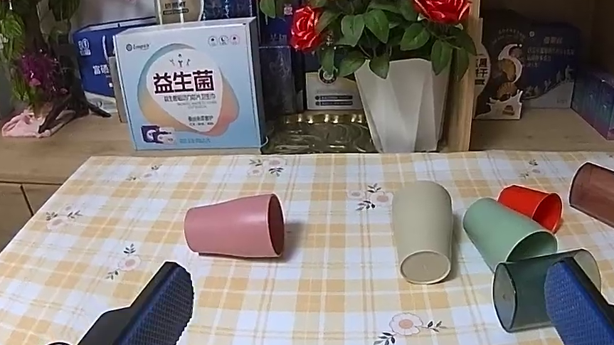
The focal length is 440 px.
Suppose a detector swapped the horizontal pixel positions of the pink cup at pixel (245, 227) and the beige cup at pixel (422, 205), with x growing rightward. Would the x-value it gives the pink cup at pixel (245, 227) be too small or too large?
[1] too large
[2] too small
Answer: 1
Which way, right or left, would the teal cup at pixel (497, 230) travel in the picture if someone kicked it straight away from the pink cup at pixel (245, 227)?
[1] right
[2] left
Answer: 1
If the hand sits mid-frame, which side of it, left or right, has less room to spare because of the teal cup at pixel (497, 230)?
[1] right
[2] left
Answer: 1
